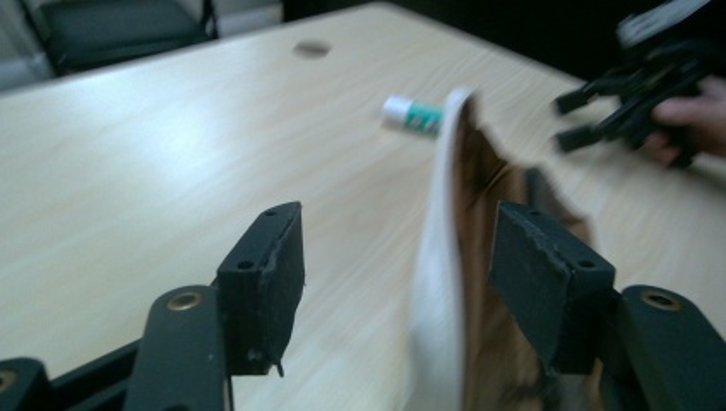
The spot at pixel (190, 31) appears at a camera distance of 108 cm.
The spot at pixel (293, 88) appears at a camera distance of 44 cm.
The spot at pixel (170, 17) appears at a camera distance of 112 cm.
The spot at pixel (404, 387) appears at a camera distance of 22 cm.
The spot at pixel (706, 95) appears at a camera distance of 34 cm.
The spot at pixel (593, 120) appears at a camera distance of 47 cm.
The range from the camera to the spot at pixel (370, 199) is 32 cm.
